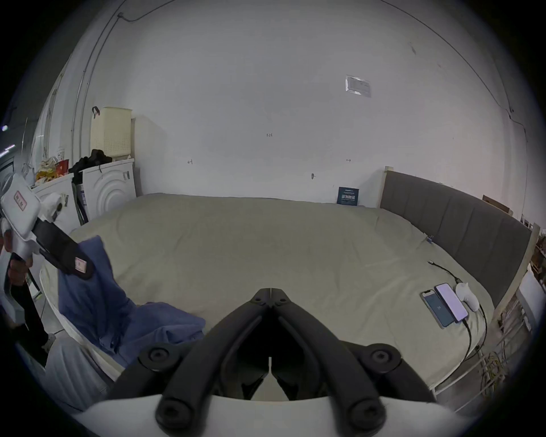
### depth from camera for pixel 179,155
About 44.8 in from the camera.

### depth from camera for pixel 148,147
About 43.6 in from the camera.

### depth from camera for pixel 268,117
About 40.0 in from the camera.

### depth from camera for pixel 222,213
About 32.2 in from the camera.

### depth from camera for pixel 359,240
About 23.5 in from the camera.

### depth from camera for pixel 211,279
About 14.8 in from the camera.

